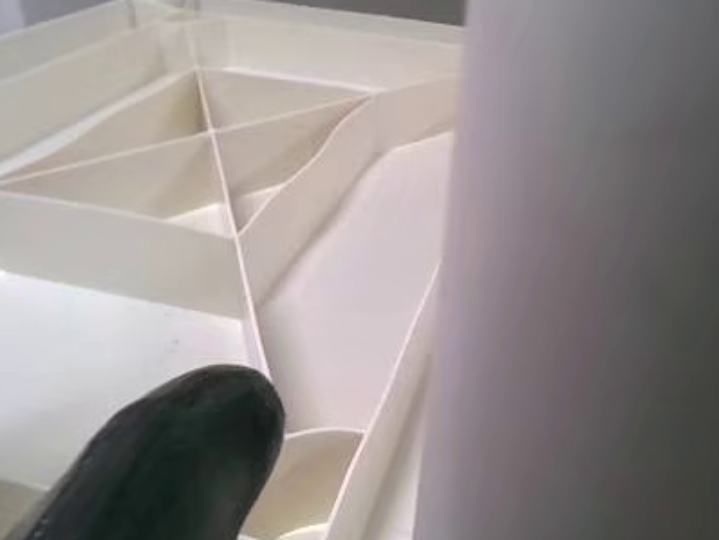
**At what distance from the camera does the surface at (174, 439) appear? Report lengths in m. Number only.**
0.073

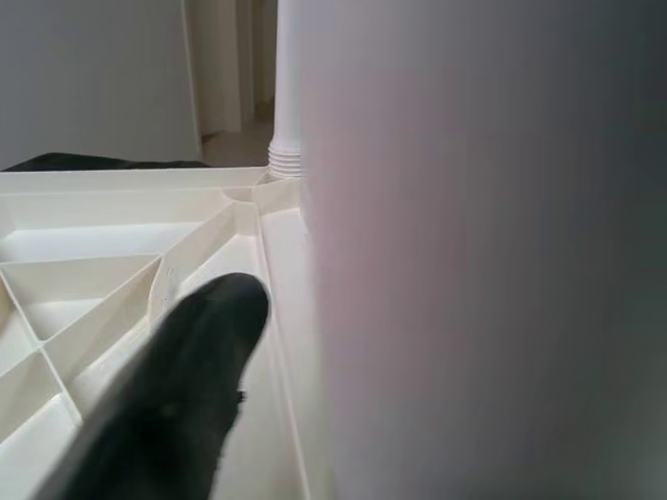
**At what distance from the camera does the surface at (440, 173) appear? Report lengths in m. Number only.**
0.121

